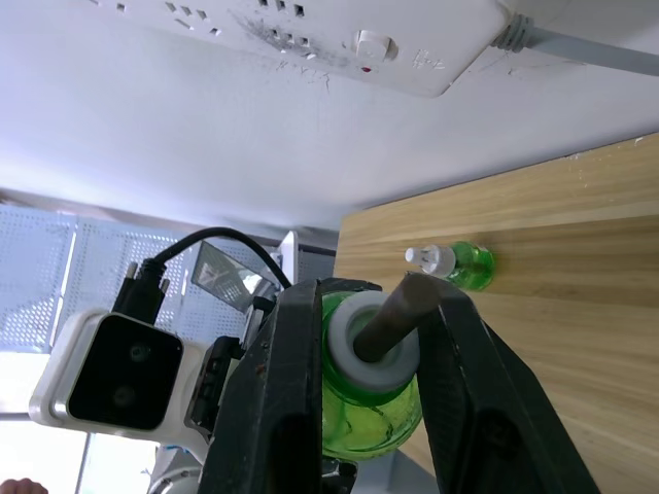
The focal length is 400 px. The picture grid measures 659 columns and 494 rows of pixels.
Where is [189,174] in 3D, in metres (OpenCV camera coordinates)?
(-0.236, -0.127, 0.674)

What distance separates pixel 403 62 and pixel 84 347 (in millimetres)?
165

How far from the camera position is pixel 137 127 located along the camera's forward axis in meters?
0.450

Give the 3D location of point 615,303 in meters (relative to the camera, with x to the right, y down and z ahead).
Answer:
(0.192, 0.035, 0.267)

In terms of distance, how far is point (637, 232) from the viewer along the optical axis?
0.261m

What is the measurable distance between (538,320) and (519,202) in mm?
106

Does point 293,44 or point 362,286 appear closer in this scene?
point 362,286

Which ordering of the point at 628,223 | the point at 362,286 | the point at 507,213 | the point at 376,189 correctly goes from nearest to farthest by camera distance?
the point at 362,286 → the point at 628,223 → the point at 507,213 → the point at 376,189

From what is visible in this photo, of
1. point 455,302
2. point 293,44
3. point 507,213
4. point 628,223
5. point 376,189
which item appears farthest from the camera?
point 376,189

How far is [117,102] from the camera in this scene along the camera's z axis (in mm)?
383

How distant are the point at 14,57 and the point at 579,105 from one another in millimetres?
430

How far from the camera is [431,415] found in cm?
7.7

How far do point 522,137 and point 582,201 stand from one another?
0.249 ft

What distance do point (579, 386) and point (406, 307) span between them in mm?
281

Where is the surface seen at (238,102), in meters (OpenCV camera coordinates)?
(-0.080, -0.128, 0.346)

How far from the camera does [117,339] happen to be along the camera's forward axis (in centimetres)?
16.0

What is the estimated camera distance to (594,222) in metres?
0.290

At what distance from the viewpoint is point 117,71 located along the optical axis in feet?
1.039

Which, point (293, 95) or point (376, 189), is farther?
point (376, 189)

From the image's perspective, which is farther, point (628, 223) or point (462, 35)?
point (628, 223)

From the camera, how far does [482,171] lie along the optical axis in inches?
16.99

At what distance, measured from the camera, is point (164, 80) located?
324mm
